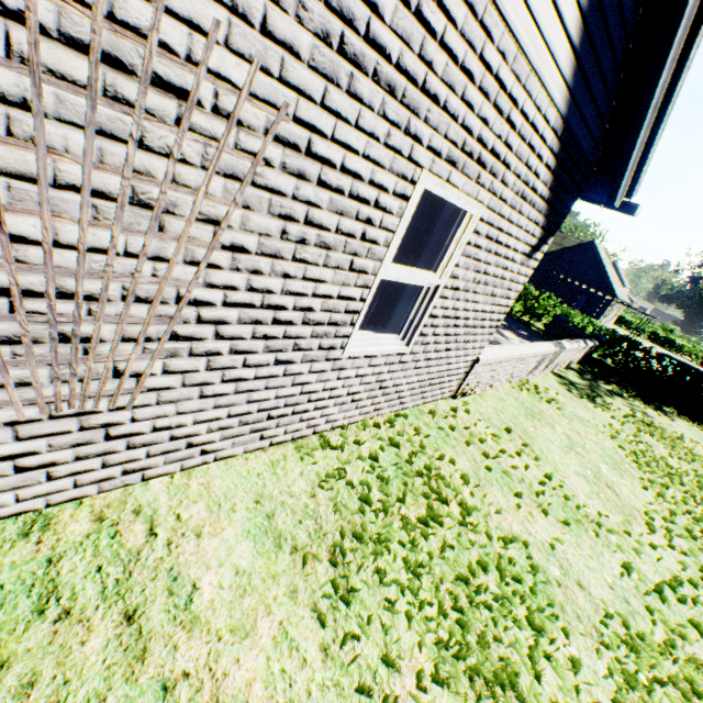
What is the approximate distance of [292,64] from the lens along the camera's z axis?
1611mm

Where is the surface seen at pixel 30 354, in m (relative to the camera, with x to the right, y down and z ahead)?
(-1.44, 0.01, 1.57)

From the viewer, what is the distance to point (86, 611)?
175cm

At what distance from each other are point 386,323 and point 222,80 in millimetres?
2811

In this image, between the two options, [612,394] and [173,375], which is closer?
[173,375]

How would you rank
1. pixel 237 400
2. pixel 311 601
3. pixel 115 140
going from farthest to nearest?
pixel 237 400, pixel 311 601, pixel 115 140

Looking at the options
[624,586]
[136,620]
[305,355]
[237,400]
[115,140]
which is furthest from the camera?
[624,586]

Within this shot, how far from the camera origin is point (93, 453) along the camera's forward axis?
2.09 metres

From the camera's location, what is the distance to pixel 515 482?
4.33 metres

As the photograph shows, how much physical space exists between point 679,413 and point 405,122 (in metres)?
15.0

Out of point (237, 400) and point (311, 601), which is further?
point (237, 400)

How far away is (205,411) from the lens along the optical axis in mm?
2473

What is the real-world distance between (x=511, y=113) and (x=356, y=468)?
3.29 m

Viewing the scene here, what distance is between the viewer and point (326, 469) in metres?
3.28

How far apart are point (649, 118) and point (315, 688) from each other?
17.6 feet

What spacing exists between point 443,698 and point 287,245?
2.85 metres

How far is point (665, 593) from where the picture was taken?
3727 millimetres

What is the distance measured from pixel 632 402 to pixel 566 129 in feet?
32.7

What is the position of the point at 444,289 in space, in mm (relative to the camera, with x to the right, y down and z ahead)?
(957, -640, 3625)

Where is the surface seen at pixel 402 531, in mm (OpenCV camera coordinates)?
(428, 1506, 2947)

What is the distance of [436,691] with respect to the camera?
209cm

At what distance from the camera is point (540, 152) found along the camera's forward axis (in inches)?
131

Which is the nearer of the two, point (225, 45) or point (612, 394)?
point (225, 45)
